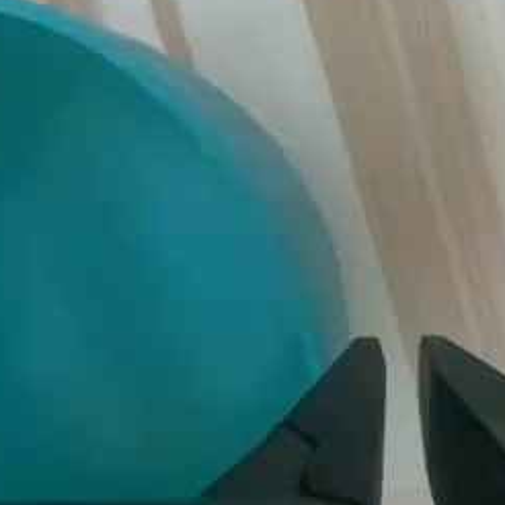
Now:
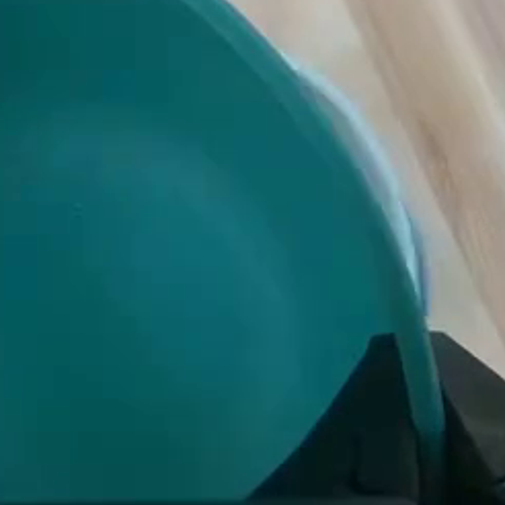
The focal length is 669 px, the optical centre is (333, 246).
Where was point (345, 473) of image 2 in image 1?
on the gripper
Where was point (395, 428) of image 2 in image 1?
on the gripper
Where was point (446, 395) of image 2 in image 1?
on the gripper
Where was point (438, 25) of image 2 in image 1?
out of view
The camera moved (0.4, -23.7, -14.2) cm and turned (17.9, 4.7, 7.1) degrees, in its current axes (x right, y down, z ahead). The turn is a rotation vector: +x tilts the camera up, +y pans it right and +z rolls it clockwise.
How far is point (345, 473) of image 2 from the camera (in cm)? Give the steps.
In image 1: it moves with the camera, so can't triangulate
Depth ≈ 6.3 cm
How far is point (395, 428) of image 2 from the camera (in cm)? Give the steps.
In image 1: it moves with the camera, so can't triangulate
Depth ≈ 7.2 cm
